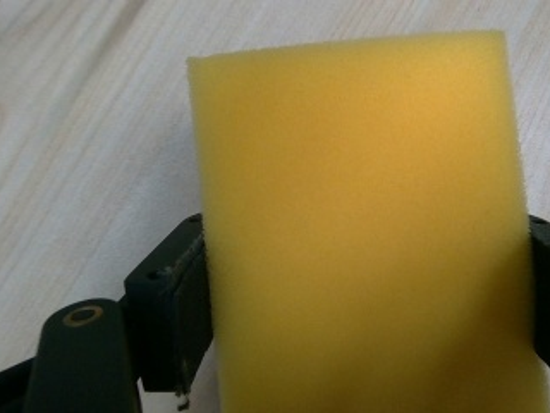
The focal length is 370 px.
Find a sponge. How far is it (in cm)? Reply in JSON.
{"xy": [360, 233], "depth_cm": 7.1}
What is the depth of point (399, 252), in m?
0.071
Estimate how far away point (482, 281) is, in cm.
7.4
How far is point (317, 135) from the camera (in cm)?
6.9
